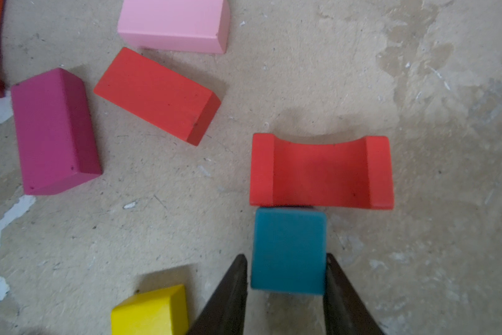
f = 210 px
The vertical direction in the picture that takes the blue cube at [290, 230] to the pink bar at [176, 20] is up.
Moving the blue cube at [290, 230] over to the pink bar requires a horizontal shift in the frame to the left.
